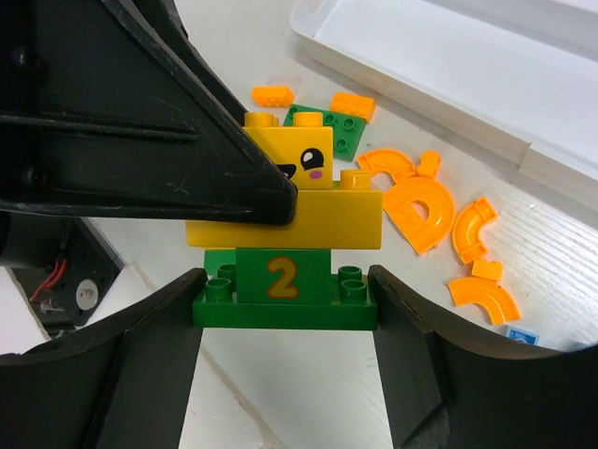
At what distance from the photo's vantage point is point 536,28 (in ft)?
0.762

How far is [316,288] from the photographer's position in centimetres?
12.1

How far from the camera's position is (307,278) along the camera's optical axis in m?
0.120

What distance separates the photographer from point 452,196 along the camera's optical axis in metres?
0.245

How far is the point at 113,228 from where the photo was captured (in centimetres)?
36.8

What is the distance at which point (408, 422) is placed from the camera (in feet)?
0.304

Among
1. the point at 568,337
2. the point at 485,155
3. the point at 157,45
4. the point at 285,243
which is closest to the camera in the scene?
the point at 157,45

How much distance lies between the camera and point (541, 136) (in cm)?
22.6

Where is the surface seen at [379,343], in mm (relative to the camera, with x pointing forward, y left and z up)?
(126, -27, -41)

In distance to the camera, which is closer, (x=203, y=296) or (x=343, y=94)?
(x=203, y=296)

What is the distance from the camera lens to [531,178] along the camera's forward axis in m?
0.227

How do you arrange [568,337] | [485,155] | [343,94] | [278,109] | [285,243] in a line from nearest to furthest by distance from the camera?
[285,243], [568,337], [485,155], [343,94], [278,109]

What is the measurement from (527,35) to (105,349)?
28.9 centimetres

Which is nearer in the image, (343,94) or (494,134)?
(494,134)

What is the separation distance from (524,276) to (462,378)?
7.60 inches

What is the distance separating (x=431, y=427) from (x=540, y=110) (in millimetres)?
225

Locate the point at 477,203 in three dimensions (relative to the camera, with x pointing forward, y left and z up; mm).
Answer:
(231, -112, 13)

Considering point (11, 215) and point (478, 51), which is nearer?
point (478, 51)

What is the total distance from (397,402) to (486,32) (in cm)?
25.3

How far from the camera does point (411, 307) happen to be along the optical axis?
0.098 m

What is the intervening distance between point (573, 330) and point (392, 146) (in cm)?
15.8

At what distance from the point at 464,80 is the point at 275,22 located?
0.174 m

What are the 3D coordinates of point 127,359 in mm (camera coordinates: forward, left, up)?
(78, 36, -29)
